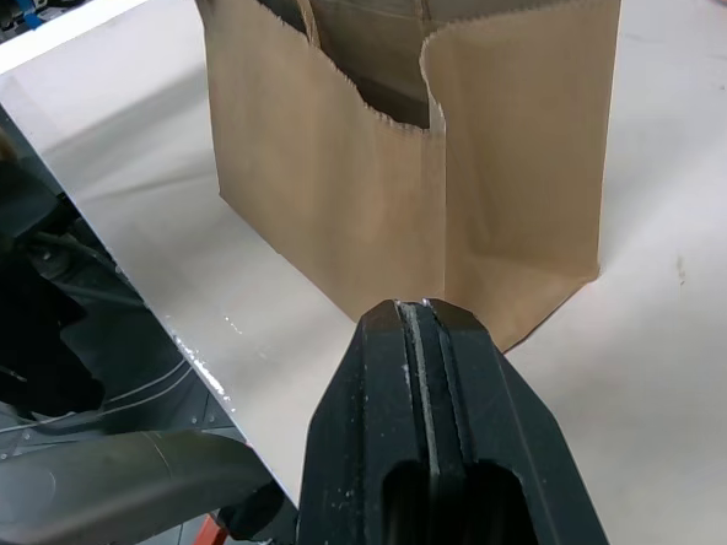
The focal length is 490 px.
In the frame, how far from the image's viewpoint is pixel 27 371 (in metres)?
0.928

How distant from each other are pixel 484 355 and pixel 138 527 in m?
0.468

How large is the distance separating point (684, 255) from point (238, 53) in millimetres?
235

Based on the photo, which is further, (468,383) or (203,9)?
(203,9)

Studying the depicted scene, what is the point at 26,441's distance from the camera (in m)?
1.120

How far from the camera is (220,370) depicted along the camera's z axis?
24.8 centimetres

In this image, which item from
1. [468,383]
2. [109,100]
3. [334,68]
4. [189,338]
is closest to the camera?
[468,383]

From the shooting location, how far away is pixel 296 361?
0.794 feet

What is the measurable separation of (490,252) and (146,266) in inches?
8.42

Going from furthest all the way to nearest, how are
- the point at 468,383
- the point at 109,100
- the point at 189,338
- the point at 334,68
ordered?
the point at 109,100, the point at 189,338, the point at 334,68, the point at 468,383

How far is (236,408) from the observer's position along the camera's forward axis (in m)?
0.233

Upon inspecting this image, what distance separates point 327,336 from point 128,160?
0.261 m

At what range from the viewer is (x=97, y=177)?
0.386m

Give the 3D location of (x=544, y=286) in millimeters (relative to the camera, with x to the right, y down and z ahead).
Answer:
(87, 7, 232)

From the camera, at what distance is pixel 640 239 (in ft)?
0.779

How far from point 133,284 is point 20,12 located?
0.536 feet

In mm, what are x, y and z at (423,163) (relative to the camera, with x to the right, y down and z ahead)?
(20, -36, 159)

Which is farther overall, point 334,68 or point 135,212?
point 135,212

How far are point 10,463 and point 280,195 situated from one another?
1.045 feet

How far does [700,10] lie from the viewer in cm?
35.4

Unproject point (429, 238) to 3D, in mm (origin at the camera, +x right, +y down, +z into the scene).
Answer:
(24, -12, 177)

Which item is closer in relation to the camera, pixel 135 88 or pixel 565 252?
pixel 565 252

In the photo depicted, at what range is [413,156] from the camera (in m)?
0.160
